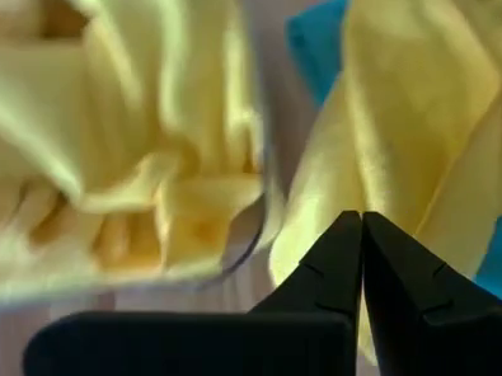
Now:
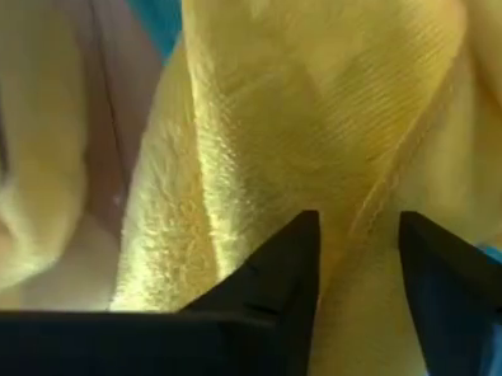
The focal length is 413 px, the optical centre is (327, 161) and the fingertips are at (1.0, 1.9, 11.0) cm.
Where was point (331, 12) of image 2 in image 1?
[423, 70]
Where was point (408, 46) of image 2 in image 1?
[469, 94]
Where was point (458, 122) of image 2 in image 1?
[494, 137]
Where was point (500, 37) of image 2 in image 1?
out of view
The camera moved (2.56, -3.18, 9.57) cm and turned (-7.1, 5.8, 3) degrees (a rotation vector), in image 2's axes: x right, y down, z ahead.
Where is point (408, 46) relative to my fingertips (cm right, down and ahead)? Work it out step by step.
Match in image 1: (469, 94)
Lens distortion: small, but the point shifts too little to triangulate reliably
Depth ≈ 10.9 cm
Right of the camera = (x - centre x) · depth / focal length = (408 - 327) · 10.9 / 413 = 2.1 cm
Down from the camera = (y - centre y) · depth / focal length = (46 - 161) · 10.9 / 413 = -3.0 cm
Offset = (right, down, depth) - fingertips = (2.1, -3.0, 10.9) - (1.0, 1.9, 11.0) = (1.1, -4.9, -0.1) cm
Between the fingers? no
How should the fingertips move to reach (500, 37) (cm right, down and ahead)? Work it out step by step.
Match in image 1: out of view, so can't triangulate
Depth ≈ 10.9 cm
Right of the camera = (x - centre x) · depth / focal length = (500 - 327) · 10.9 / 413 = 4.6 cm
Down from the camera = (y - centre y) · depth / focal length = (37 - 161) · 10.9 / 413 = -3.3 cm
Offset = (right, down, depth) - fingertips = (4.6, -3.3, 10.9) - (1.0, 1.9, 11.0) = (3.6, -5.2, -0.1) cm
Between the fingers? no
